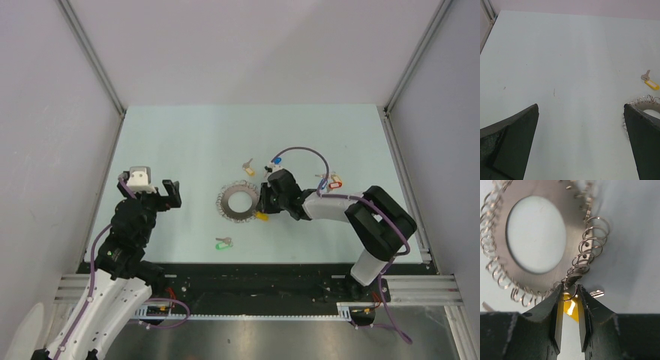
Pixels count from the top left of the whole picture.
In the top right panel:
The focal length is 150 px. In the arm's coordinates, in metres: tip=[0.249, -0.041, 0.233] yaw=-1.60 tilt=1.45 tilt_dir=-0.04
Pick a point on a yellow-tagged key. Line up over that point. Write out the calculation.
Yellow-tagged key: pixel (650, 83)
Where the gripper would land: (574, 151)
Error right in the image: about 0.235 m
Error up in the image: about 0.203 m
Image right, in the arm's axes = (cos(yaw), sin(yaw)) = (cos(-1.60), sin(-1.60)) = (-0.029, -1.000)
Image up, in the arm's axes = (-sin(yaw), cos(yaw)) = (1.000, -0.029)
Move = error right * image right + error up * image up = 0.235 * (-0.029, -1.000) + 0.203 * (1.000, -0.029) = (0.196, -0.241) m
New position = tip + move = (0.249, -0.041) + (0.196, -0.241) = (0.445, -0.282) m
Length of the move = sqrt(0.196^2 + (-0.241)^2) = 0.311 m
Already lined up (within 0.02 m)? 0.311 >= 0.02, so no
